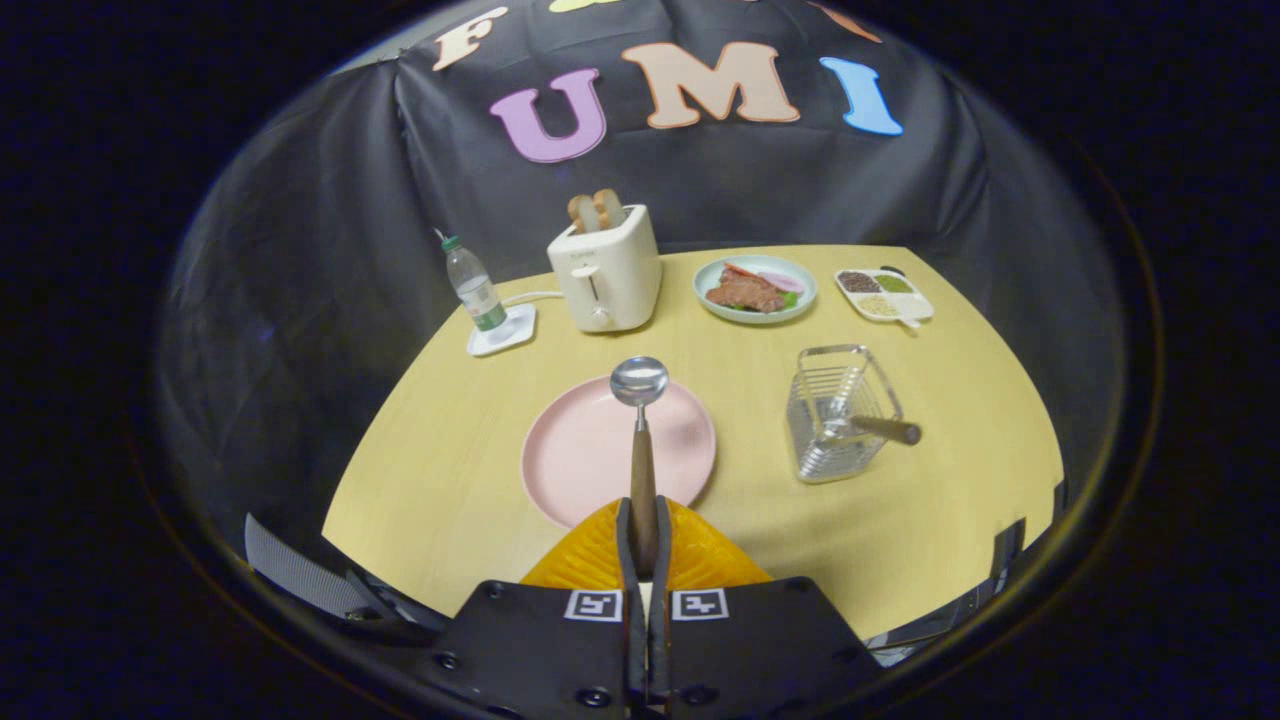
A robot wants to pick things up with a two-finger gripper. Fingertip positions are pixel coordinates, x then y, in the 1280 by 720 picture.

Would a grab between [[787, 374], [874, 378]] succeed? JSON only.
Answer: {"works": true}

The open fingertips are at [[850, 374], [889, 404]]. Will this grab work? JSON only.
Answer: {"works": false, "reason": "finger_hits_object"}

